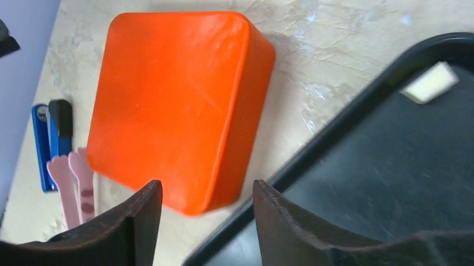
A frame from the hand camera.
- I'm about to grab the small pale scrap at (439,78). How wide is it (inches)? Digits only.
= 0.7
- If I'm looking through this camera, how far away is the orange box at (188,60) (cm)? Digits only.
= 25.4
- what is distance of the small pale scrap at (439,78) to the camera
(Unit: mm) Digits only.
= 188
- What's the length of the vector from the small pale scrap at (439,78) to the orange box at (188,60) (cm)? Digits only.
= 19.4
